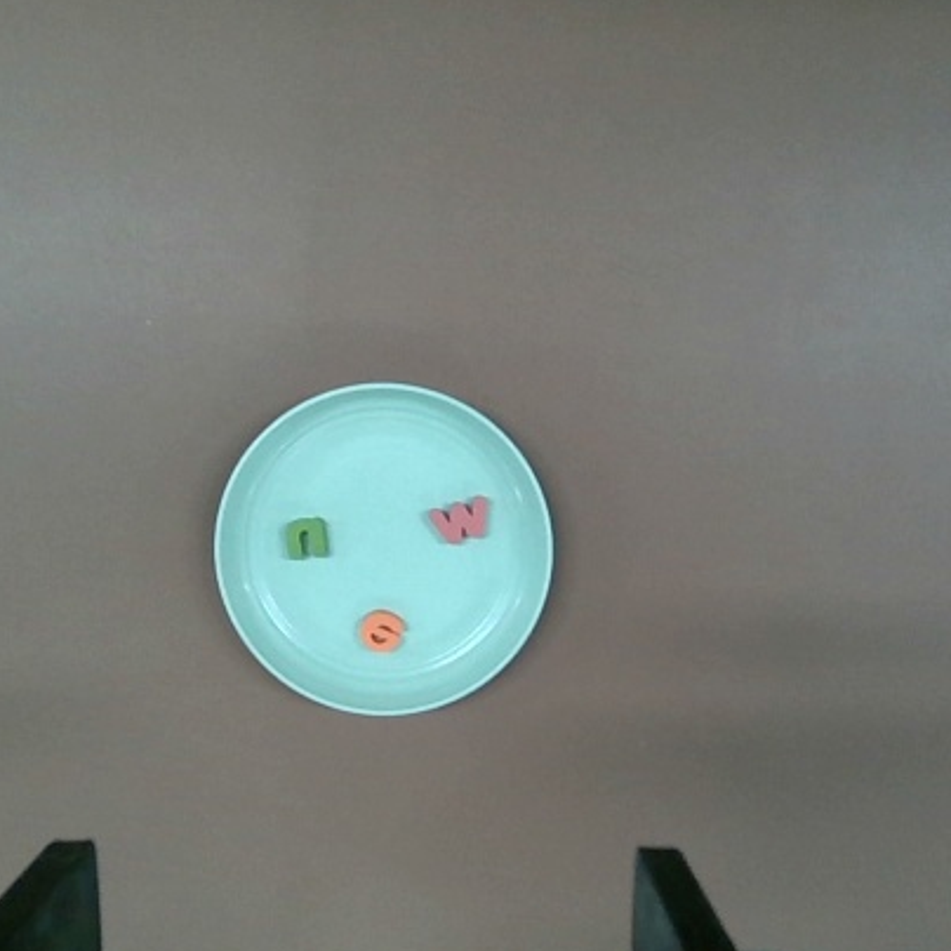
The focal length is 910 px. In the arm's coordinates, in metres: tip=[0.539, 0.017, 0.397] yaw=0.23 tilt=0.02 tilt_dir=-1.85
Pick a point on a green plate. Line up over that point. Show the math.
Green plate: at (382, 450)
Spot straight below the gripper: (416, 548)
Offset right in the picture ≈ -0.019 m
Offset up in the picture ≈ 0.059 m
Picture right, in the arm's axes = (cos(yaw), sin(yaw)) = (cos(0.23), sin(0.23)) = (0.974, 0.228)
Picture up, in the arm's axes = (-sin(yaw), cos(yaw)) = (-0.228, 0.974)
Move = offset right × picture right + offset up × picture up = -0.019 × (0.974, 0.228) + 0.059 × (-0.228, 0.974) = (-0.032, 0.053) m
New position = tip + move = (0.539, 0.017) + (-0.032, 0.053) = (0.507, 0.070) m
Distance to move = √((-0.032)² + 0.053²) = 0.062 m
Lined up before the move (within 0.02 m)? 0.062 ≥ 0.02, so no
